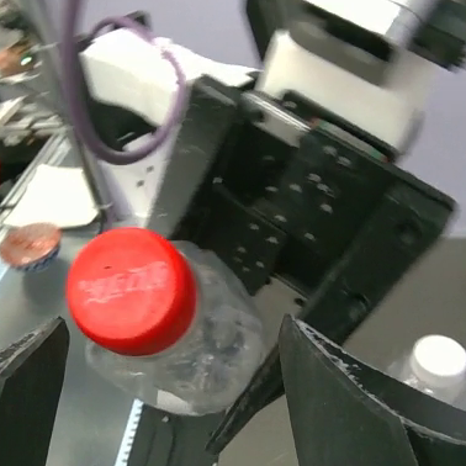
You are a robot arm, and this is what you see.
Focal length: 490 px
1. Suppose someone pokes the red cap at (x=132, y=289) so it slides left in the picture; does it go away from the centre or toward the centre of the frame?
away from the centre
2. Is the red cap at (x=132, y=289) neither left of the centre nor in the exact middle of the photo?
no
